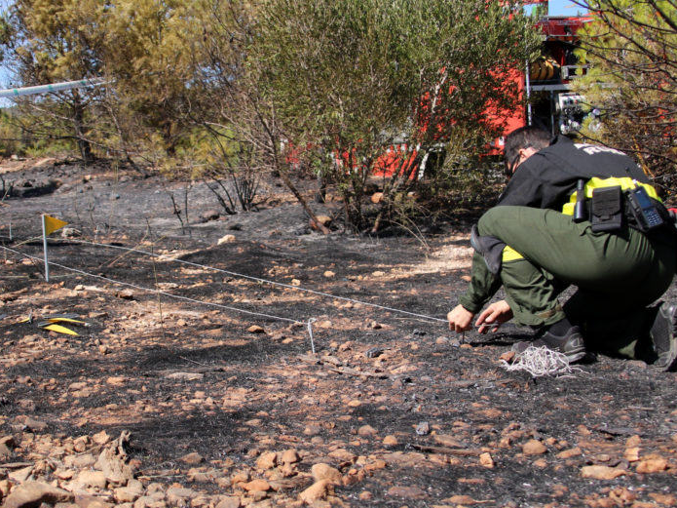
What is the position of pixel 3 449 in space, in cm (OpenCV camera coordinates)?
(-103, 60, 249)

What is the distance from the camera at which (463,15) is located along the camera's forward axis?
851 cm

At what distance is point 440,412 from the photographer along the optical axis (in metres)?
3.04

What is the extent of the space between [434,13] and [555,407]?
6145 mm

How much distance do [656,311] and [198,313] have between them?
236 cm

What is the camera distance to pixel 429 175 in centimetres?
931

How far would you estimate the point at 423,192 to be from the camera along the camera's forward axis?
9317 mm

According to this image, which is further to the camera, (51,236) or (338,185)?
(338,185)

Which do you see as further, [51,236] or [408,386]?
[51,236]

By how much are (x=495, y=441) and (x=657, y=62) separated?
2.37 meters

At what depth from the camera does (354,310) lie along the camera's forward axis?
4.85m

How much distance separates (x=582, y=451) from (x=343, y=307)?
2.45 metres

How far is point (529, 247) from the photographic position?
3.53 metres

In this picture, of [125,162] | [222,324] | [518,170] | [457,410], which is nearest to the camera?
[457,410]

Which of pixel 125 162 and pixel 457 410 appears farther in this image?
pixel 125 162

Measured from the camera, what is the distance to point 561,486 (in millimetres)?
2380

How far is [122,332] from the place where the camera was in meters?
4.18

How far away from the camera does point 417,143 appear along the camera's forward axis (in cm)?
868

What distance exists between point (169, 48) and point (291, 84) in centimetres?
712

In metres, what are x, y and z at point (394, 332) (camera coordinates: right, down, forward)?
(0.28, 0.39, 4.27)

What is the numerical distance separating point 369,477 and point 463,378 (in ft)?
3.56

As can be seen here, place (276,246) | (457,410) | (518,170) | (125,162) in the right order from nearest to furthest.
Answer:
(457,410) → (518,170) → (276,246) → (125,162)

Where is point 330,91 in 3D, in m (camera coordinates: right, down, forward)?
(-0.08, -1.54, 8.08)
